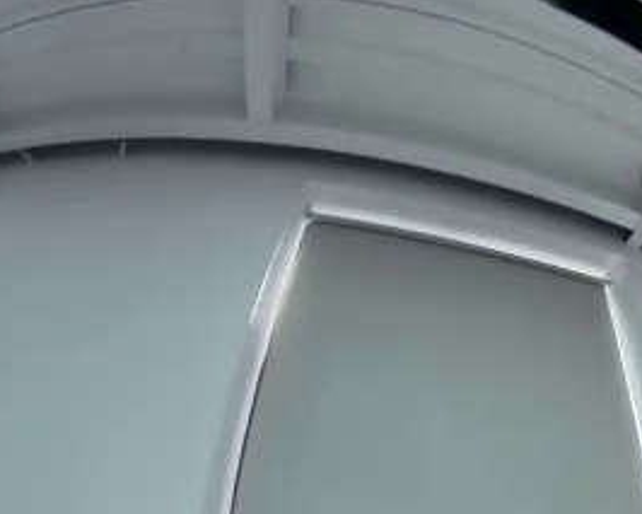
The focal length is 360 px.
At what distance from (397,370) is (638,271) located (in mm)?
1366

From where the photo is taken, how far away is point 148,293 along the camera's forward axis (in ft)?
4.372

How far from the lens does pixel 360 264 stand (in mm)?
1608

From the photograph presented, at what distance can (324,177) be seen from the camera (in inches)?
69.95

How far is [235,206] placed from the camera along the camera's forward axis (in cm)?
164.0

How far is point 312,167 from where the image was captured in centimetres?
183.3

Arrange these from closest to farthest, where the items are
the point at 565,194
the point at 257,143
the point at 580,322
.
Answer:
the point at 580,322, the point at 565,194, the point at 257,143

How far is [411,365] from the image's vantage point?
4.100 ft

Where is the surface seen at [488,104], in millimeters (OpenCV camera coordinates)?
(675, -720, 1576)

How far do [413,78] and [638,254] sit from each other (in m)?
1.428

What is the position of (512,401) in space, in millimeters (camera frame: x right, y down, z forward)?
(668, 496, 1112)

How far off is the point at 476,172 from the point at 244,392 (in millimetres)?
1308

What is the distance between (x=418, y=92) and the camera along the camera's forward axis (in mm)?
1652

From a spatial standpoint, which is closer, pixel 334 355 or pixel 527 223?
pixel 334 355

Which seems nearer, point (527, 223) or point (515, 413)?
point (515, 413)

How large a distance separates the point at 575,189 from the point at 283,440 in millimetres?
1642

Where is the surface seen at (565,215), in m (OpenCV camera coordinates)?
(1.209, -0.297, 1.673)

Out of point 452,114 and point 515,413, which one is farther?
point 452,114

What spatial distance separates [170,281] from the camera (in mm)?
1362

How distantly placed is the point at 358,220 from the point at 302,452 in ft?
3.478

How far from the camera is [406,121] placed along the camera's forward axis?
175.1 cm

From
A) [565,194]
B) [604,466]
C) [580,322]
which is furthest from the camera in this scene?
[565,194]

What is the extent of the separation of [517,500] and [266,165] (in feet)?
5.750
